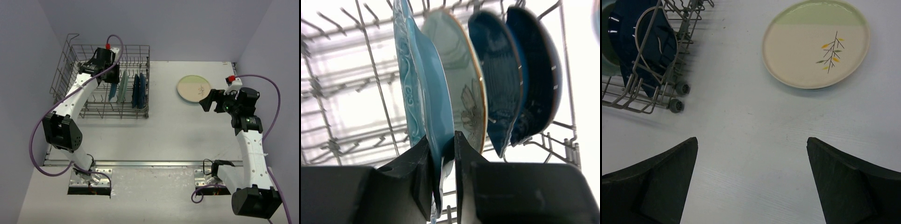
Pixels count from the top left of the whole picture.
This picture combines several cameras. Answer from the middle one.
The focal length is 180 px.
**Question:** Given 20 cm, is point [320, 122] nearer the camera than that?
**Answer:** No

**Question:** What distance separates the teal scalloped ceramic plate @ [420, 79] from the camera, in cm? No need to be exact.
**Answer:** 11 cm

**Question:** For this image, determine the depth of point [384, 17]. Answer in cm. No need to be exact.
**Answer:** 32 cm

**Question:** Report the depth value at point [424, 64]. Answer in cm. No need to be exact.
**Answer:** 11 cm

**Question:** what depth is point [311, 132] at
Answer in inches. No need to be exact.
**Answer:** 13 in

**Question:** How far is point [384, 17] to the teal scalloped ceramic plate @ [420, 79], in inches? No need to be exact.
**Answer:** 11 in

